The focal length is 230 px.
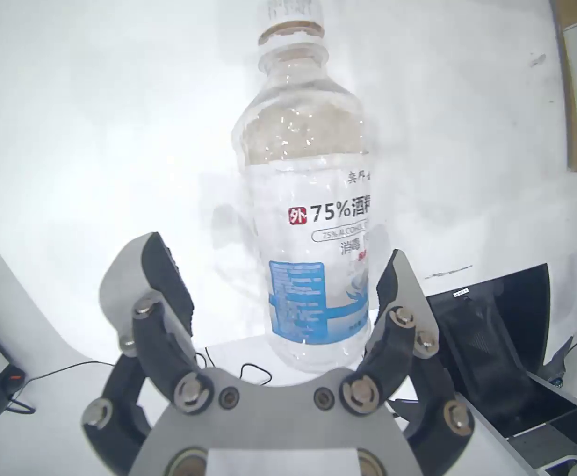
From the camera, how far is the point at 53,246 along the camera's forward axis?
0.160 metres

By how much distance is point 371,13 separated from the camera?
0.375 feet

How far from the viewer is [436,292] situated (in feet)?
0.595

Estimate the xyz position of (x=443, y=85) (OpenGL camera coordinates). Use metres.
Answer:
(0.091, 0.089, -0.128)

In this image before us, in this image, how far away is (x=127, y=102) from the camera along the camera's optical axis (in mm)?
127

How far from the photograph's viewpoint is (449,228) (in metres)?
0.160

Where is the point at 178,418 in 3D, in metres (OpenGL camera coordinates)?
(-0.027, -0.045, -0.051)

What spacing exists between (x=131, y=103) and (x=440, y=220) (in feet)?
0.711

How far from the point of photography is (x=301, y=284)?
0.334 feet

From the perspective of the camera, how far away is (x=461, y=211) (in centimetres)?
15.6

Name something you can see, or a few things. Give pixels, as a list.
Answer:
- clear bottle [305, 202]

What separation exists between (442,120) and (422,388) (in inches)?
5.70

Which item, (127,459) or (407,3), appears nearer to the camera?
(127,459)

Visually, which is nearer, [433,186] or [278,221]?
[278,221]

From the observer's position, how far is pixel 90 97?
0.410 ft

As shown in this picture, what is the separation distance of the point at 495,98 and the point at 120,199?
25.2 cm

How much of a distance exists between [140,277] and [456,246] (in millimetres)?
201
